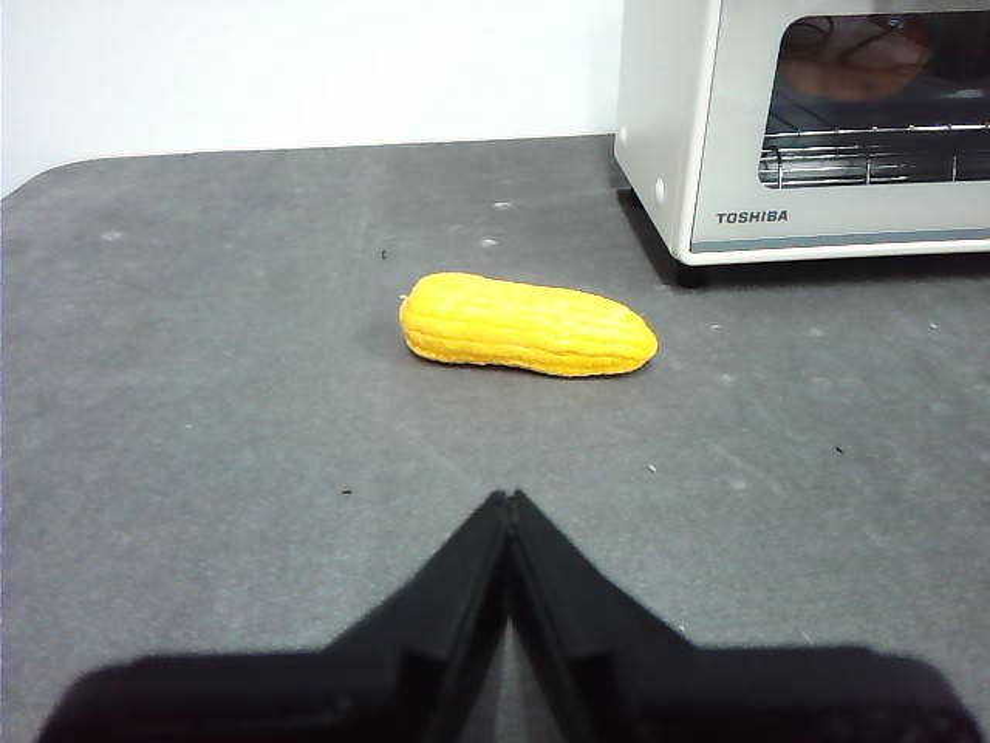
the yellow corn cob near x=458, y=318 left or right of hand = Left
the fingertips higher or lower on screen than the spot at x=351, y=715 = Higher
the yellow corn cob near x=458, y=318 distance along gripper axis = 0.237 m
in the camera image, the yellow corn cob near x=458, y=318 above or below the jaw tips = Above
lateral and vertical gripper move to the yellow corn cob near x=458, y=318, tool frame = Left: 0.025 m; down: 0.027 m
